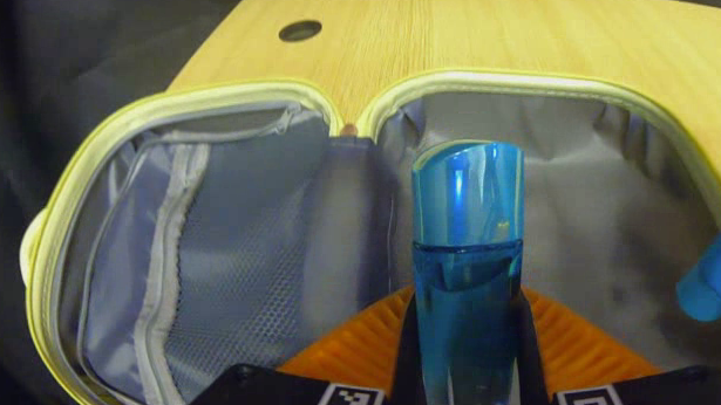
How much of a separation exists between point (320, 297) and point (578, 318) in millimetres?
109

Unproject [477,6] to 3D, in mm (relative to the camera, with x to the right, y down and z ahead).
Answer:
(150, -307, 432)

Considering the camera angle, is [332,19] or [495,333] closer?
[495,333]

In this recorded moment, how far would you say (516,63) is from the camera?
0.357 meters

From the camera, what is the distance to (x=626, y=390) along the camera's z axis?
0.061 metres

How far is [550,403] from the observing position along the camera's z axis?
0.070 metres

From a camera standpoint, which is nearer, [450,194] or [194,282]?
[450,194]

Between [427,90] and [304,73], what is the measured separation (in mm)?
199

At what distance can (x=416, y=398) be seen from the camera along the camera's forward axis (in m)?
0.086

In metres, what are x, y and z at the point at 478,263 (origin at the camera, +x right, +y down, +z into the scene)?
(0.036, 0.023, 0.115)

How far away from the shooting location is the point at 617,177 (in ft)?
0.754

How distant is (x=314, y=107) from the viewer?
26.6 centimetres

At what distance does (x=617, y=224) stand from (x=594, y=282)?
0.173 feet

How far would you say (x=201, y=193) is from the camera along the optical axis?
0.263 meters

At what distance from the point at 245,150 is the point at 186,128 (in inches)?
2.49

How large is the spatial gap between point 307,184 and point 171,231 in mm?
110

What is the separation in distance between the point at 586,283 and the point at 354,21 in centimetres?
44.2

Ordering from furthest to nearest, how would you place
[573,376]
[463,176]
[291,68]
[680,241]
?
[291,68]
[680,241]
[463,176]
[573,376]

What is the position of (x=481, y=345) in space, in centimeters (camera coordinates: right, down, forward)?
(3.8, 5.9, 12.0)

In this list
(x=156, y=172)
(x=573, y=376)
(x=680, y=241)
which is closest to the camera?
(x=573, y=376)

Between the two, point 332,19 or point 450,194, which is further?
point 332,19

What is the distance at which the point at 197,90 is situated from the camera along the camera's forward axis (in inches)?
11.06

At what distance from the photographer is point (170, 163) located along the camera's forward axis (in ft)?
0.929
